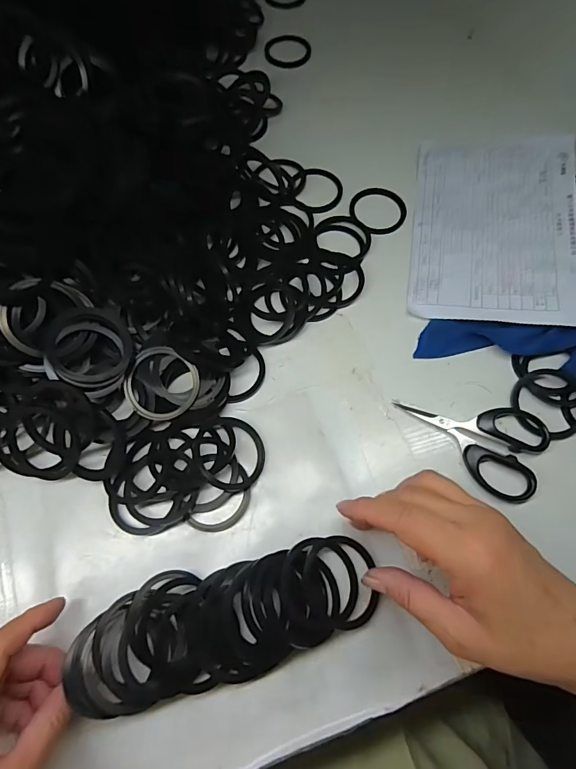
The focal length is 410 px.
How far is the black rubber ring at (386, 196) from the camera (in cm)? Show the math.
Endpoints: (348, 211), (407, 211)
Physical size ≈ 5.8 cm
Size in pixels = 407 - 348 = 59 px
Distance = focal length × physical size / size in pixels = 410 × 5.8 / 59 = 40.3 cm
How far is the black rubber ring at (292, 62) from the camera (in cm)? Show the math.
Endpoints: (264, 51), (311, 51)
Physical size ≈ 5.8 cm
Size in pixels = 311 - 264 = 47 px
Distance = focal length × physical size / size in pixels = 410 × 5.8 / 47 = 50.6 cm
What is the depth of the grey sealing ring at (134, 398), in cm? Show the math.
Endpoints: (123, 384), (200, 384)
Physical size ≈ 5.9 cm
Size in pixels = 200 - 123 = 77 px
Distance = focal length × physical size / size in pixels = 410 × 5.9 / 77 = 31.4 cm
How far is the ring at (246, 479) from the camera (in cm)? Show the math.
Endpoints: (231, 417), (231, 494)
Physical size ≈ 5.9 cm
Size in pixels = 494 - 417 = 77 px
Distance = focal length × physical size / size in pixels = 410 × 5.9 / 77 = 31.4 cm
